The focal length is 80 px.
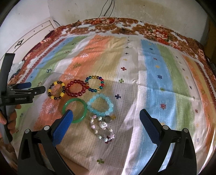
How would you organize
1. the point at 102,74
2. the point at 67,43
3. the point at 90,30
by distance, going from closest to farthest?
the point at 102,74 → the point at 67,43 → the point at 90,30

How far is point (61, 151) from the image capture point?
142mm

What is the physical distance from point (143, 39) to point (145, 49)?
0.538 feet

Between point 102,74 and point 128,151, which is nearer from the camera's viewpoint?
point 128,151

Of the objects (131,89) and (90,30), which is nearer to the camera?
(131,89)

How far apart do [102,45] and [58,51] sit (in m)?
0.288

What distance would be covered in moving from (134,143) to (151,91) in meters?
0.158

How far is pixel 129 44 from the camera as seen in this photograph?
411mm

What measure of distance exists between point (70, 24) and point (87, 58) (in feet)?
2.801

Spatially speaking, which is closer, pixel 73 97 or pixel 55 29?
pixel 73 97

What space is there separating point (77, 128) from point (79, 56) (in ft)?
1.037

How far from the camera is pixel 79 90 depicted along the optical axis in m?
0.253

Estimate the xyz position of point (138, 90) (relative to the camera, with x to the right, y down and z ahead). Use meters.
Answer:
(0.091, 0.009, 0.235)

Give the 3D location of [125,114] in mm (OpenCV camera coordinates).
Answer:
(44, 66, 200)

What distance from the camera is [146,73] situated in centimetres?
27.3

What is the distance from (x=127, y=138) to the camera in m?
0.163

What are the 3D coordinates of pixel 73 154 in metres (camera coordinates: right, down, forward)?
(-0.082, 0.161, 0.140)

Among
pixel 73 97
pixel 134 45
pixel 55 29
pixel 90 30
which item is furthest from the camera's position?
pixel 55 29

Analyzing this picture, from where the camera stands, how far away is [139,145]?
0.496 ft

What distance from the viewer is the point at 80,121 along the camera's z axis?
7.66 inches

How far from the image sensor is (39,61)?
0.393 m

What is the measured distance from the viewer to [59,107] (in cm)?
21.8

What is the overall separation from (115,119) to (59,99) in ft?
0.594
